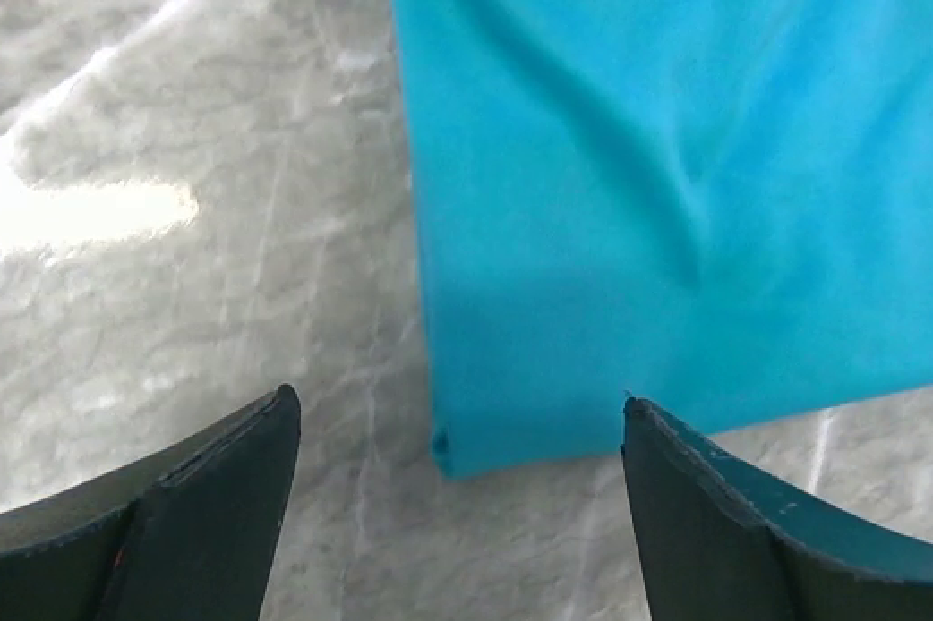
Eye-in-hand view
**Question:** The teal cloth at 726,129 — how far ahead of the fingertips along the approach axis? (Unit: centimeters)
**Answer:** Roughly 9.5 centimeters.

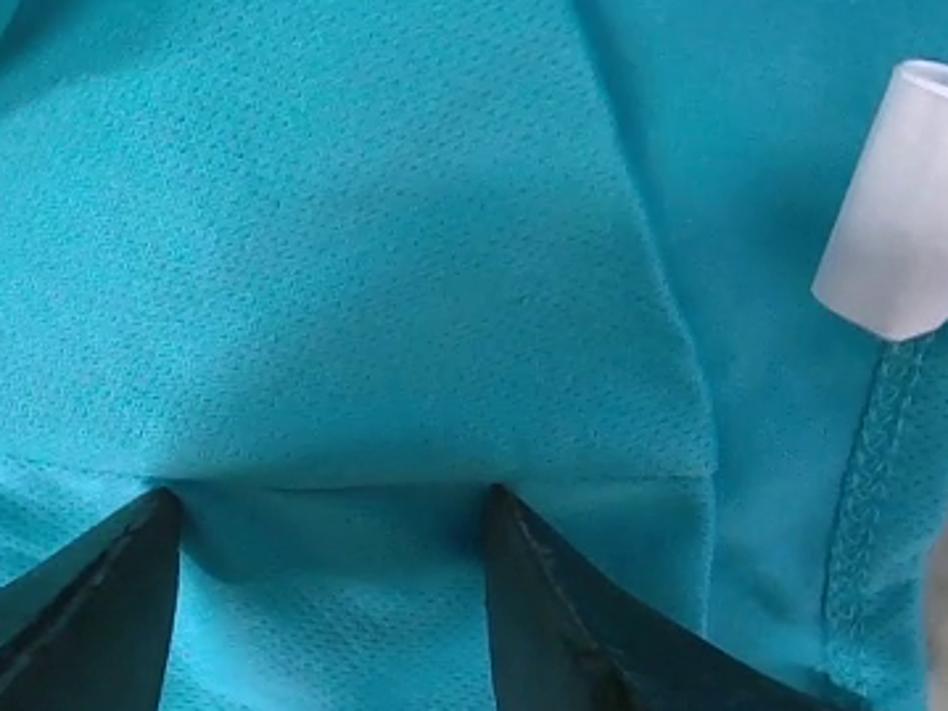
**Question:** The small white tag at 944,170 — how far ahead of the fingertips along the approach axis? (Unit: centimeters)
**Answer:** Roughly 0.7 centimeters.

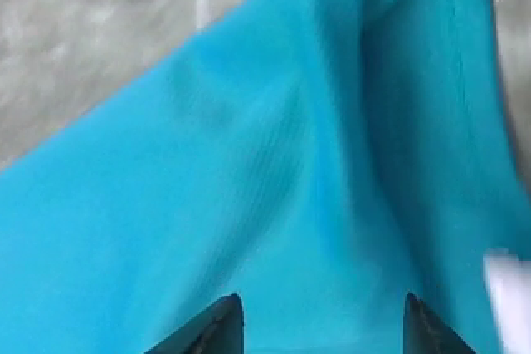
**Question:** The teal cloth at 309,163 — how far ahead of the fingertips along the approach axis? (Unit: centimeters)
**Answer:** Roughly 4.4 centimeters.

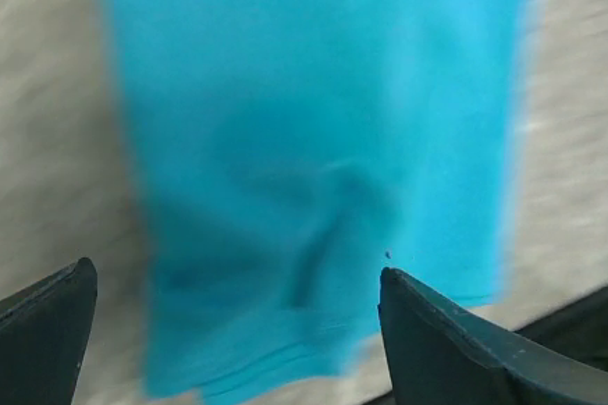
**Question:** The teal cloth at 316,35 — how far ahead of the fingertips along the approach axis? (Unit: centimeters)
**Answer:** Roughly 11.2 centimeters.

